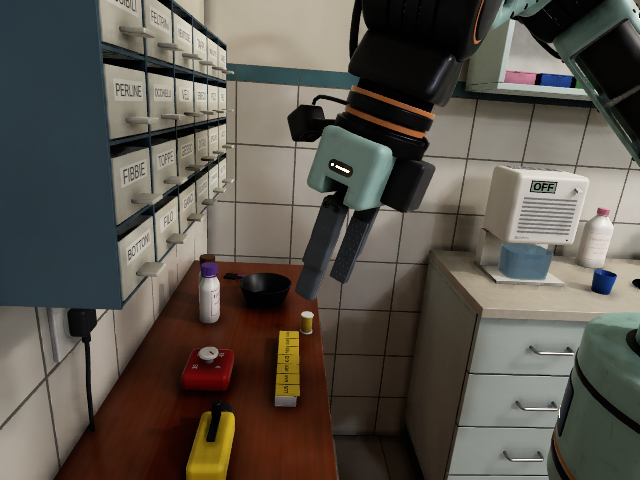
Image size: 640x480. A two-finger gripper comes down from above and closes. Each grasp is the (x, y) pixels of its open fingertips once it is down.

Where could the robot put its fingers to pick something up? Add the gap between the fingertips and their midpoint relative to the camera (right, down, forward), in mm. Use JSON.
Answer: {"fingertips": [[183, 366], [234, 367]], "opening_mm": 90, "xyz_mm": [-199, 227, 758]}

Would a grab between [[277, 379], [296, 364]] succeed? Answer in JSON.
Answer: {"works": false, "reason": "too_narrow"}

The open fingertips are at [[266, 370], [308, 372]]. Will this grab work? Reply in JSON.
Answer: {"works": true}

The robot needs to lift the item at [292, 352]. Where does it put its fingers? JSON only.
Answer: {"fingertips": [[271, 367], [303, 367]]}

